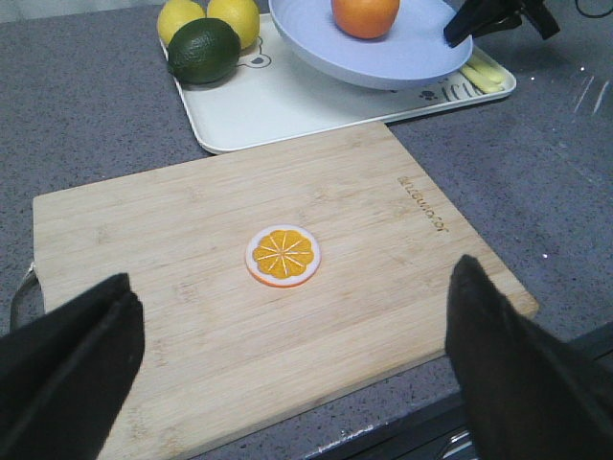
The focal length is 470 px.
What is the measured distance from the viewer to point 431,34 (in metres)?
0.553

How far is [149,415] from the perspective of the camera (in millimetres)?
274

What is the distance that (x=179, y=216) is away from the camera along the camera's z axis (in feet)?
1.246

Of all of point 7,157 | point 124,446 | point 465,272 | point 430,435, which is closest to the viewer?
point 465,272

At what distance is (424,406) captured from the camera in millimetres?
297

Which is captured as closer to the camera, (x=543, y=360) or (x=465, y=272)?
(x=543, y=360)

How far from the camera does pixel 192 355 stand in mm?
300

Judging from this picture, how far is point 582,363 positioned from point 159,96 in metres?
0.514

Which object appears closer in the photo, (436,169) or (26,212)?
(26,212)

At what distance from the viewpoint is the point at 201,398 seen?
0.282 m

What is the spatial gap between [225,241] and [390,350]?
0.479ft

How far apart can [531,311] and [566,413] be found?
0.992 feet

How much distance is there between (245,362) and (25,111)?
37.4 centimetres

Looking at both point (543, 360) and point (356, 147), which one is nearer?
point (543, 360)

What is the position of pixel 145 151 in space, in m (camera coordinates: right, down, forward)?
(-0.156, -0.055, 0.455)

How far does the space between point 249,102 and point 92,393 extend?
46.1cm

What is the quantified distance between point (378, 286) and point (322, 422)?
101 millimetres

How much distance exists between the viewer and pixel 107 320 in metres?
0.085

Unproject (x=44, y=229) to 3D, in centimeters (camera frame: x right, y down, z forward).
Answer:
(-20.2, 1.6, 36.4)

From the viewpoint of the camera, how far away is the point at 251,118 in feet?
1.628

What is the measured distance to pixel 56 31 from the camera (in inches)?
23.99

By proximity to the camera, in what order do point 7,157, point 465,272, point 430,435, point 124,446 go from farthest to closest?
point 7,157
point 430,435
point 124,446
point 465,272

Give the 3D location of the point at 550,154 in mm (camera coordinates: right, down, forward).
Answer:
(244, -54, 476)
